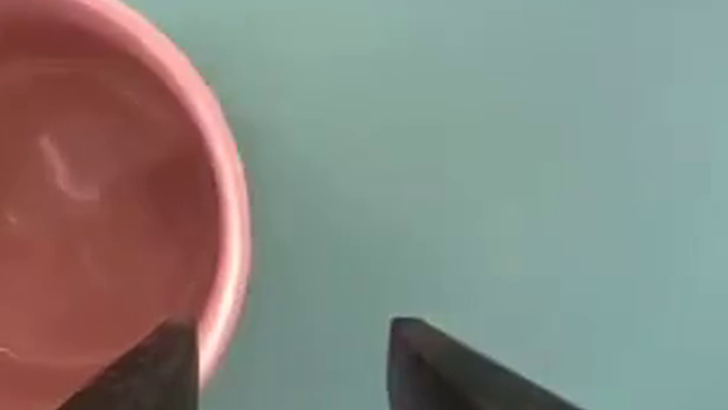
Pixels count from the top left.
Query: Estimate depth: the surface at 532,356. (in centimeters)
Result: 23.9 centimeters
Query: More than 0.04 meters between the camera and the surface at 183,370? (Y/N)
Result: Y
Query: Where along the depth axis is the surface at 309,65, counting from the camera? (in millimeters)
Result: 221 millimeters
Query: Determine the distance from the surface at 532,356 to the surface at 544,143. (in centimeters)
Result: 6.3 centimeters
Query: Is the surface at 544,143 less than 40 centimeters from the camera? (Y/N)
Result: Y
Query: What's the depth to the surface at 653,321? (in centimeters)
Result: 24.6 centimeters
